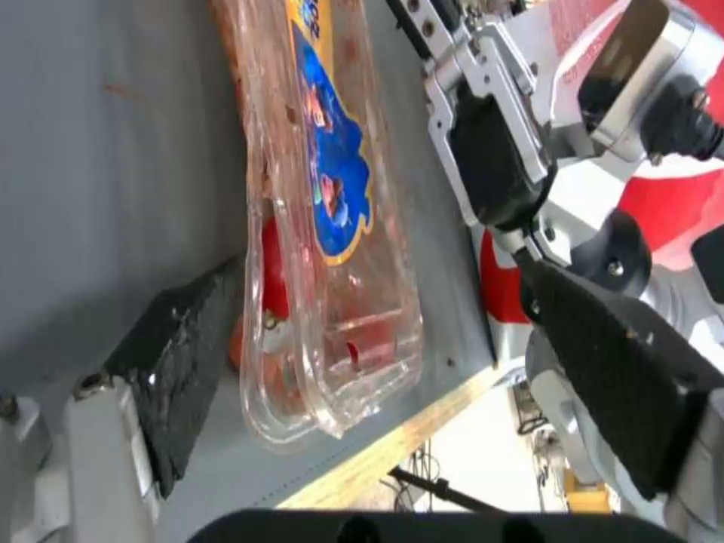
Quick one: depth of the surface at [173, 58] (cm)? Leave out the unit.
13.2
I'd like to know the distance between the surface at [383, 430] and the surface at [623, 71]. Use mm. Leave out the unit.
164
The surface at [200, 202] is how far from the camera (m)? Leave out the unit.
0.130
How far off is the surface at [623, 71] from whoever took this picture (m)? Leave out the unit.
0.140
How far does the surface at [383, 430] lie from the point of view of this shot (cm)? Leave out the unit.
20.2
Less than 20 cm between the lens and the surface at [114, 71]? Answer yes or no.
yes
